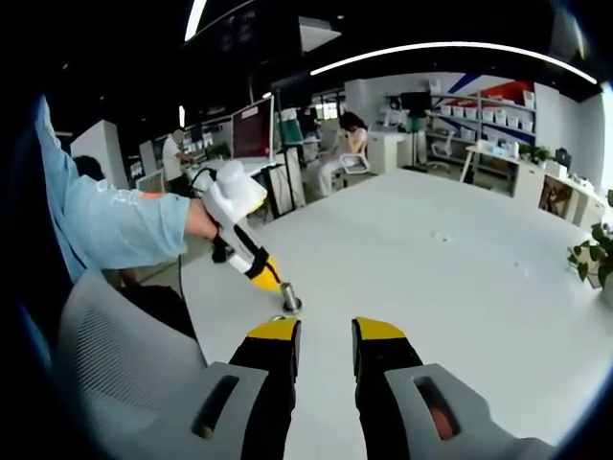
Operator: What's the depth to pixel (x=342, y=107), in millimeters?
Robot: 5219
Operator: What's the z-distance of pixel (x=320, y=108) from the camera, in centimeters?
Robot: 509.2
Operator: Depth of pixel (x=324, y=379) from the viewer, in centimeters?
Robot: 22.7
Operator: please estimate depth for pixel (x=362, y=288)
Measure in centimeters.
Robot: 37.5
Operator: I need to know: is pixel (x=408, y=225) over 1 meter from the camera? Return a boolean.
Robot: False
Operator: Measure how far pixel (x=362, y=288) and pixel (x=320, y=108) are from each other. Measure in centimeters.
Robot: 591.3
